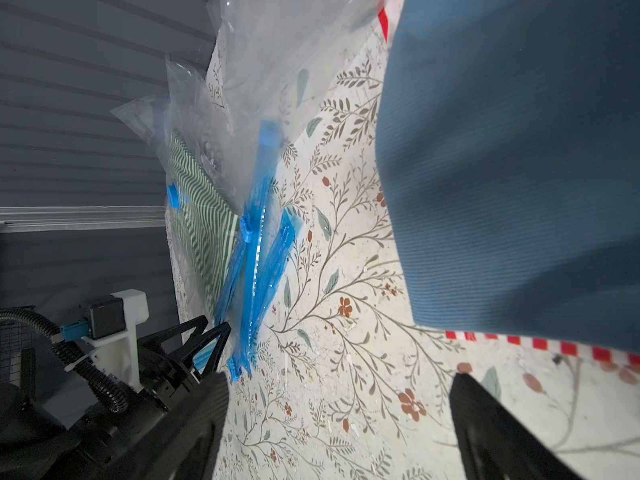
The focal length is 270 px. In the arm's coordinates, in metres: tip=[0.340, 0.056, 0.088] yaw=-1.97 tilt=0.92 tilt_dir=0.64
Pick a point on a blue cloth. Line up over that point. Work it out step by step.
Blue cloth: at (551, 165)
Spot straight below the gripper: (450, 331)
Offset right in the picture ≈ 0.046 m
Offset up in the picture ≈ 0.074 m
Picture right, in the arm's axes = (cos(yaw), sin(yaw)) = (cos(-1.97), sin(-1.97)) = (-0.389, -0.921)
Picture up, in the arm's axes = (-sin(yaw), cos(yaw)) = (0.921, -0.389)
Move = offset right * picture right + offset up * picture up = 0.046 * (-0.389, -0.921) + 0.074 * (0.921, -0.389) = (0.050, -0.071) m
New position = tip + move = (0.340, 0.056) + (0.050, -0.071) = (0.390, -0.015) m
Distance to move = sqrt(0.050^2 + (-0.071)^2) = 0.087 m
Lined up to begin with (within 0.02 m)? 0.087 >= 0.02, so no
